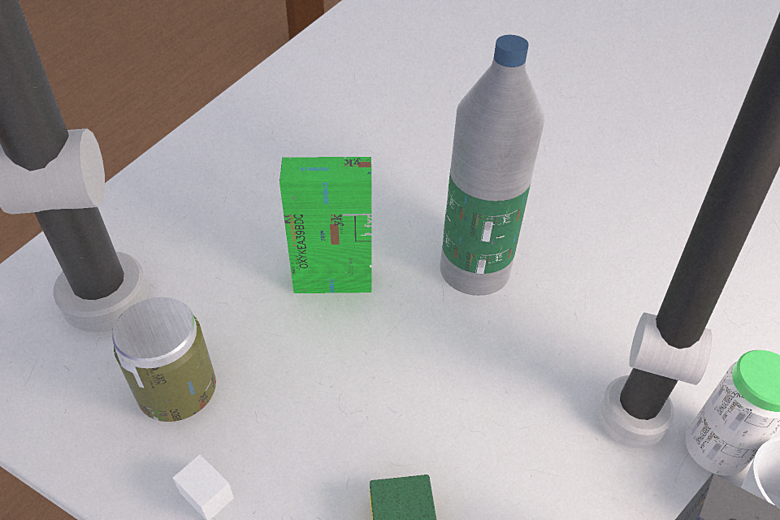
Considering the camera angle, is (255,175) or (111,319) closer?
(111,319)

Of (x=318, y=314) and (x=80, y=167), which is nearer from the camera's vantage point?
(x=80, y=167)

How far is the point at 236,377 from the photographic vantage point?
757 millimetres

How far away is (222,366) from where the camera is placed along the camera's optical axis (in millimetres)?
765

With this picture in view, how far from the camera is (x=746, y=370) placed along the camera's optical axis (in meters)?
0.61

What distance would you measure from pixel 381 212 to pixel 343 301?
0.16 m

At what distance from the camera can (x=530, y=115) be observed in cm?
66.9

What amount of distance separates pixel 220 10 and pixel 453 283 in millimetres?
2621

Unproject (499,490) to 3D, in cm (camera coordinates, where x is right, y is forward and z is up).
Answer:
(10.6, 67.6, -22.3)

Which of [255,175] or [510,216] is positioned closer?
[510,216]

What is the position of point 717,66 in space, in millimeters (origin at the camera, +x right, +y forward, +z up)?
(559, 1192, 331)

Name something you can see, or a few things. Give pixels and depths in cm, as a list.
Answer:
- jar [164,358]: 64.2 cm

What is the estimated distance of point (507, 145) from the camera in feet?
2.20

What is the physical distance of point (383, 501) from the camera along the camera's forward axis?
2.065 ft

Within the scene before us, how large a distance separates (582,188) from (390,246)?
29.3 centimetres

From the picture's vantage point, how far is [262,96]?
1.11m

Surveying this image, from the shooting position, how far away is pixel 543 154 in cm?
102.3

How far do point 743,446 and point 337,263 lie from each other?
1.472ft
